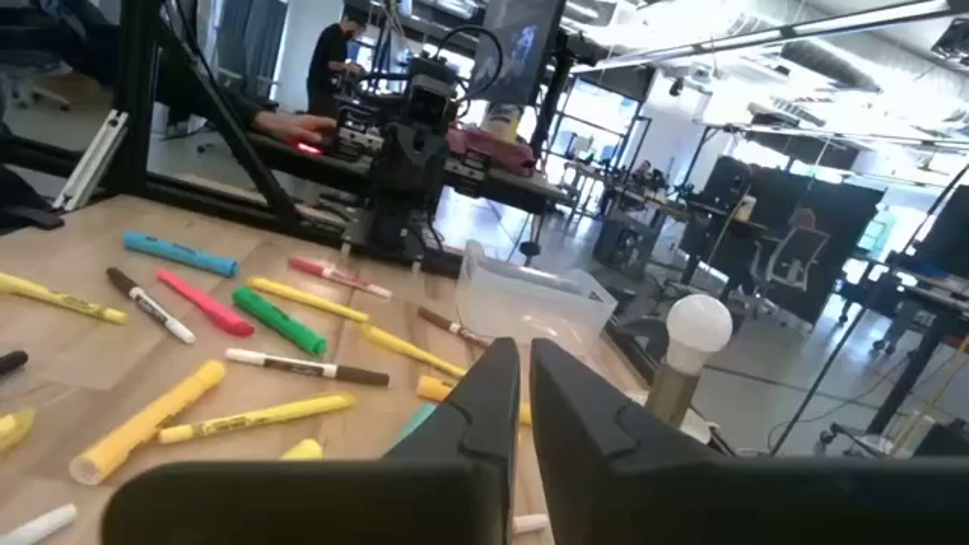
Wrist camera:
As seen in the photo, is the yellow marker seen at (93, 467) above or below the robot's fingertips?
The yellow marker seen at (93, 467) appears below the robot's fingertips in the photo.
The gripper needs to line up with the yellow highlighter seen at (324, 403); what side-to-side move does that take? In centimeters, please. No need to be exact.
Approximately 13 cm to the left.
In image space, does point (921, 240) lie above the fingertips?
Yes.
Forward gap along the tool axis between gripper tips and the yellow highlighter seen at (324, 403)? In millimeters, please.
223 mm more.
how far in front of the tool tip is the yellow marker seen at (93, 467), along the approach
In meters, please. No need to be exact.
About 0.11 m along the axis.
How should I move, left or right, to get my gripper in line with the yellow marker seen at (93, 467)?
Hmm, left.
